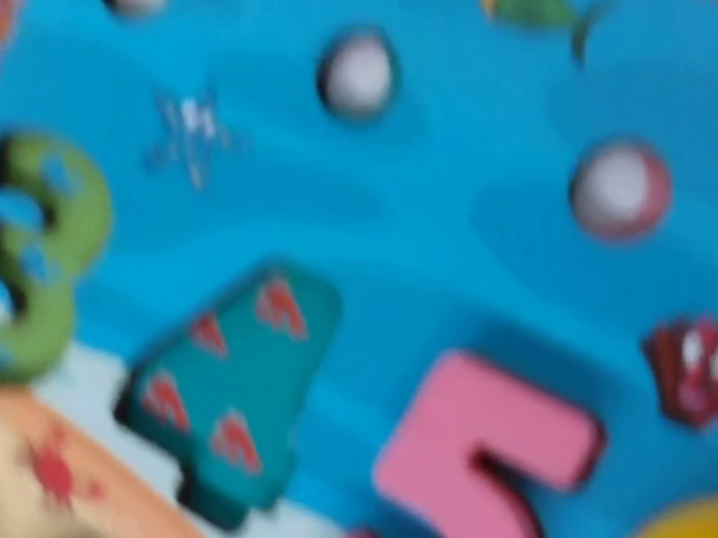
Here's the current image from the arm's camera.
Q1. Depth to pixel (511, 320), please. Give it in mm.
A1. 154 mm

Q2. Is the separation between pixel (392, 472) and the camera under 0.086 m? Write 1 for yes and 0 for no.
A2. 0

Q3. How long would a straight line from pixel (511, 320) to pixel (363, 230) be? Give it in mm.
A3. 24 mm

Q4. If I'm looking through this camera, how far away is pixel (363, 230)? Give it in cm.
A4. 16.1 cm

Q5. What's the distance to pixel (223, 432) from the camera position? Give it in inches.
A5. 6.6 in

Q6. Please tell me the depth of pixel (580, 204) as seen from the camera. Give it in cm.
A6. 15.3 cm

